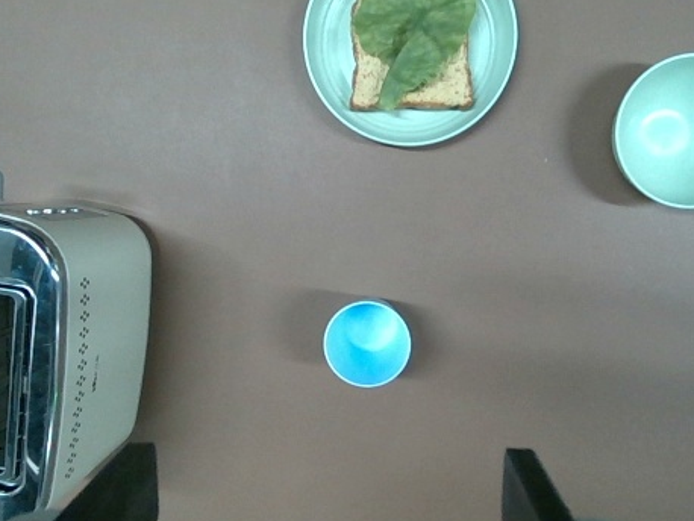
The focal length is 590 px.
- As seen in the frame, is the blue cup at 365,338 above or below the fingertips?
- above
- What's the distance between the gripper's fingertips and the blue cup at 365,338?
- 0.425 meters
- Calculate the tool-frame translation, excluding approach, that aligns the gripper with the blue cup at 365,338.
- right: 0.007 meters / down: 0.055 meters
